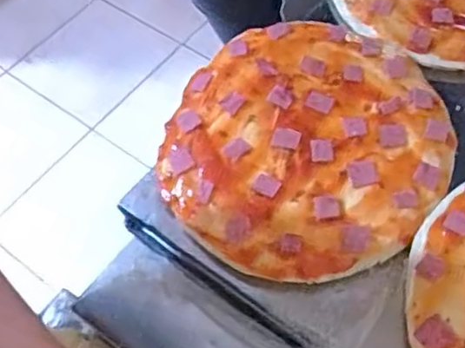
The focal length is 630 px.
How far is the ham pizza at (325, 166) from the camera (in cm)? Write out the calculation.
Endpoints: (158, 151), (456, 151)
Real span ~ 20.9 cm
Span in pixels = 456 - 158 = 298 px
Depth = focal length * real span / span in pixels = 630 * 20.9 / 298 = 44.2 cm
